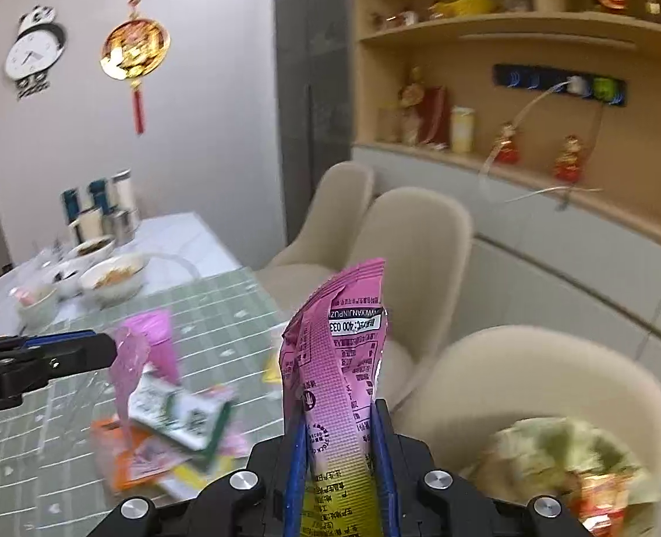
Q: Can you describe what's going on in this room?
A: A gripper with blue-lined jaws holds up a shiny packet in front of a table covered with a mat, where more colourful packets and some bowls sit. Beige chairs stand alongside, with built-in shelves and cabinets behind them. A clock and a hanging ornament decorate the pale wall.
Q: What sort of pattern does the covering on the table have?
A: It has a grid of pale lines on a grey-green background.
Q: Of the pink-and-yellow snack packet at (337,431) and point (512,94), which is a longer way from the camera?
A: point (512,94)
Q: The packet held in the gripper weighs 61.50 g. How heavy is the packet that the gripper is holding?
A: 61.50 g
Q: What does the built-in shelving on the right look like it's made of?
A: It looks like light-coloured wood or a wood-effect board.
